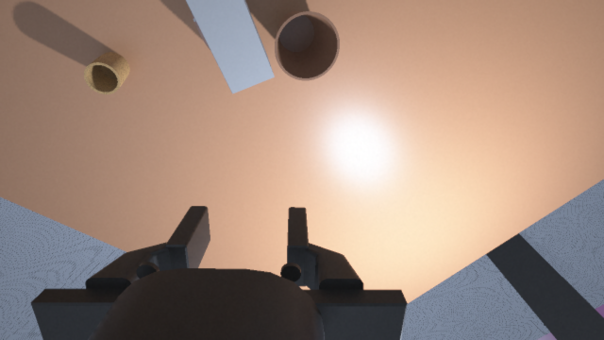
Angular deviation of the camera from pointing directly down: 36°
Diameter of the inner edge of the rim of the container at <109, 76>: 3.3cm
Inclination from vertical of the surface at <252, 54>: 90°
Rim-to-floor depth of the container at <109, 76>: 4.5cm
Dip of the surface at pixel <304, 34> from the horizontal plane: 0°
